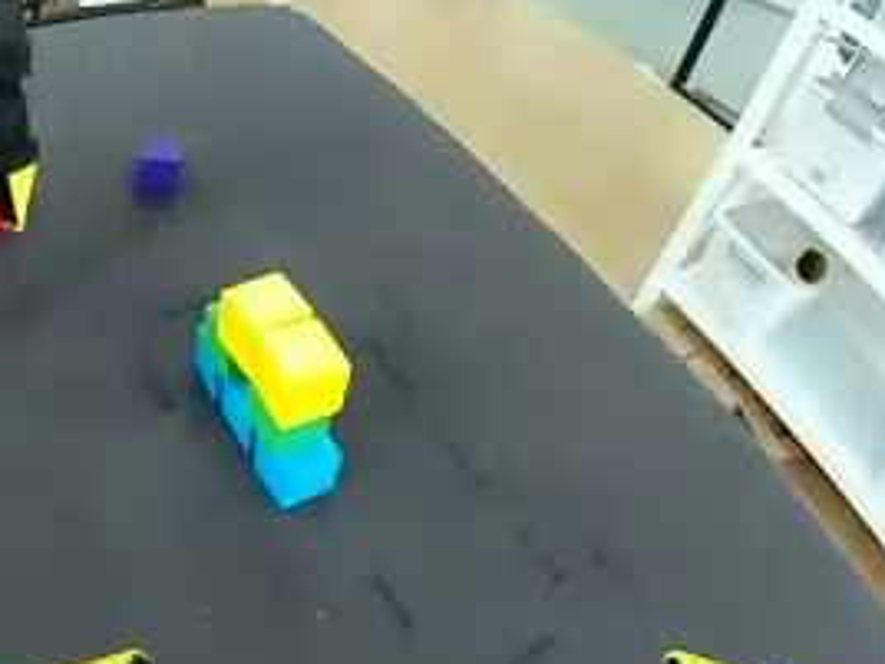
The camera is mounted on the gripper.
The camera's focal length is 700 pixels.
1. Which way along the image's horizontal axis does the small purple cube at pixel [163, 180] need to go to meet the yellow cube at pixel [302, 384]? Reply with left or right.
Right
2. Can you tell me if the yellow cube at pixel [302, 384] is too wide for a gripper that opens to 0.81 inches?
Yep
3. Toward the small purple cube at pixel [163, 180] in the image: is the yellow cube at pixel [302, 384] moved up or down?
Up
